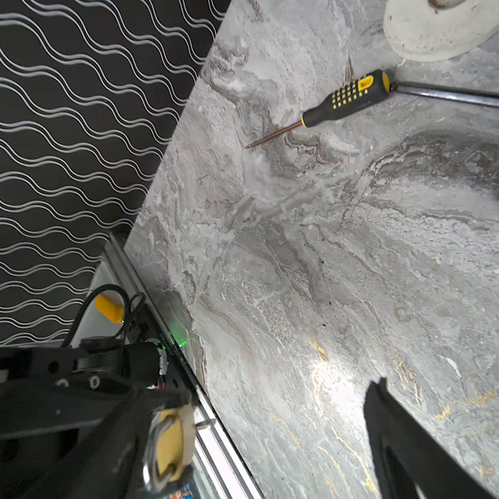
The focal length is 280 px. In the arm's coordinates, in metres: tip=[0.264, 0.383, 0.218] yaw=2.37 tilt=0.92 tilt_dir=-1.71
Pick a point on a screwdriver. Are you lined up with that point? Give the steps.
Screwdriver: pixel (366, 90)
Spot straight below the gripper: (392, 344)
Gap right in the image ≈ 0.009 m (measured parallel to the ground, though from here the point appears left of the landing spot)
Gap up in the image ≈ 0.223 m
Image right, in the arm's axes = (cos(yaw), sin(yaw)) = (cos(2.37), sin(2.37)) = (-0.717, 0.697)
Image up, in the arm's axes = (-sin(yaw), cos(yaw)) = (-0.697, -0.717)
Move = gap right × image right + gap up × image up = 0.009 × (-0.717, 0.697) + 0.223 × (-0.697, -0.717) = (-0.162, -0.154) m
New position = tip + move = (0.264, 0.383) + (-0.162, -0.154) = (0.102, 0.229) m
Length of the move = √((-0.162)² + (-0.154)²) = 0.224 m
Lined up (within 0.02 m)? 0.224 ≥ 0.02, so no
